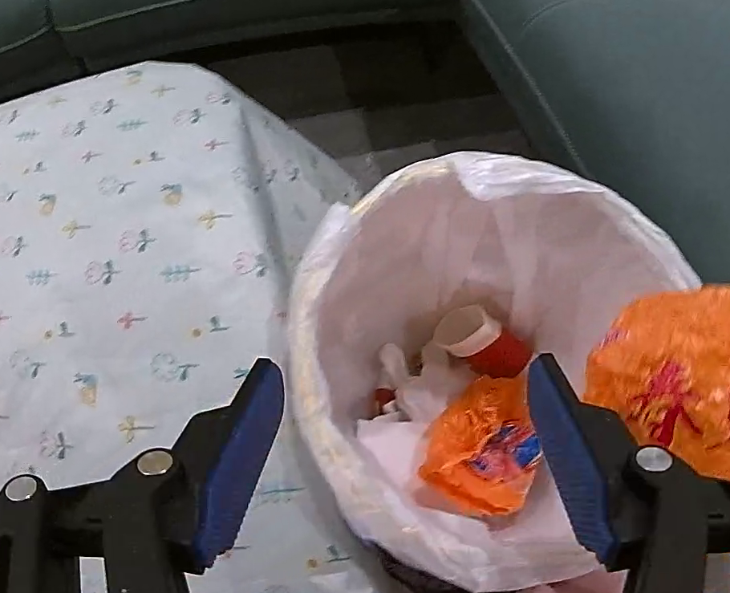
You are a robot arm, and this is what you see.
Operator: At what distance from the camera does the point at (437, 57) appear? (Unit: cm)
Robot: 100.5 centimetres.
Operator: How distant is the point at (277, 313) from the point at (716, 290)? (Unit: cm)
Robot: 21.7 centimetres.
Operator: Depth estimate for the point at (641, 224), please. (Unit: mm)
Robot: 285 millimetres.
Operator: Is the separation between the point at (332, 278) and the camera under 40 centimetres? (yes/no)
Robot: Yes.
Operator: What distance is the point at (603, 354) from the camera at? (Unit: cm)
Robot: 16.9 centimetres.
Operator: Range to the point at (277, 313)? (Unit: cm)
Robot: 27.3 centimetres.
